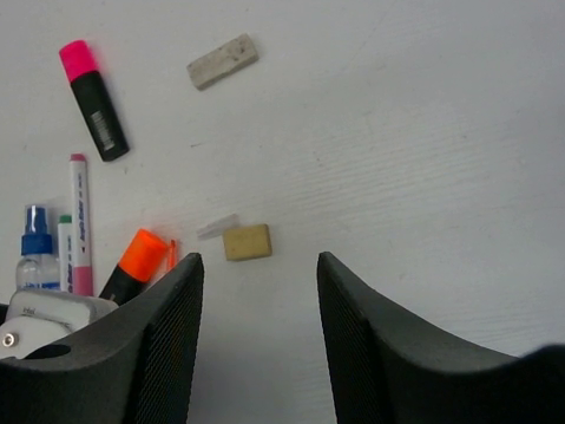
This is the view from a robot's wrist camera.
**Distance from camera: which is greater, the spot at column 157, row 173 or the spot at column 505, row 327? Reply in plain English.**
The spot at column 157, row 173 lies farther out.

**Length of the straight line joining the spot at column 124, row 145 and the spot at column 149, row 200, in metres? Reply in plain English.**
I get 0.048m.

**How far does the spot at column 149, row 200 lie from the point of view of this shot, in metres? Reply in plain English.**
Looks like 0.362m.

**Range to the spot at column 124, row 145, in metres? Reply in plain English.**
Estimated at 0.362m.

